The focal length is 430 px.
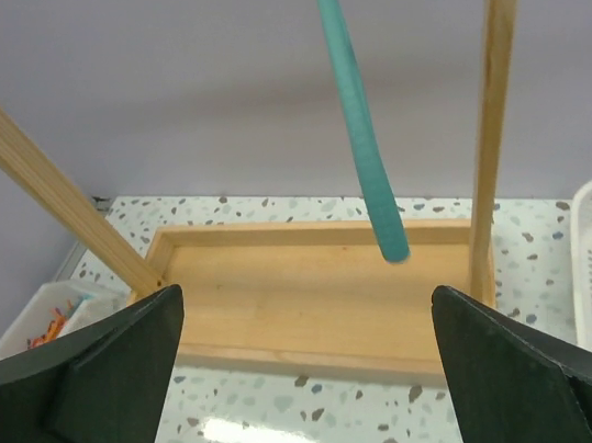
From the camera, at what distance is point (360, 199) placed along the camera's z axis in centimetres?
78.4

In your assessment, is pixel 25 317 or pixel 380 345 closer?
pixel 380 345

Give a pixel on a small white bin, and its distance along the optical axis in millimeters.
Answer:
(44, 315), 756 millimeters

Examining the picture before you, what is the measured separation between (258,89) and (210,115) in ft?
0.362

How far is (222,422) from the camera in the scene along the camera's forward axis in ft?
1.964

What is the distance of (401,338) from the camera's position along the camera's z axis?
1.947 ft

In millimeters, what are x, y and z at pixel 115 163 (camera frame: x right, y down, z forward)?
(-366, -116, 894)

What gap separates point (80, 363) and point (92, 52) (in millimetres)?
708

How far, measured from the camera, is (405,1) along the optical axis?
0.499 metres

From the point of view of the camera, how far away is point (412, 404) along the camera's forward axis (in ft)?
1.778

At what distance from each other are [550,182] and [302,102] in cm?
39.8

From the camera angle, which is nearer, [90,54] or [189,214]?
[90,54]

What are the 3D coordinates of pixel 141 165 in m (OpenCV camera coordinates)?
(-0.308, -0.112, 0.875)

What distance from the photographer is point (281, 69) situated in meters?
0.613

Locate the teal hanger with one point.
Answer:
(353,112)

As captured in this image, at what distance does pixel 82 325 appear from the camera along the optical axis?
2.312ft

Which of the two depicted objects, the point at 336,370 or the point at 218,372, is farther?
the point at 218,372

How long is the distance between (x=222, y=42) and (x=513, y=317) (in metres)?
0.548

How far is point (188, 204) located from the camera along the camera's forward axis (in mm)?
897
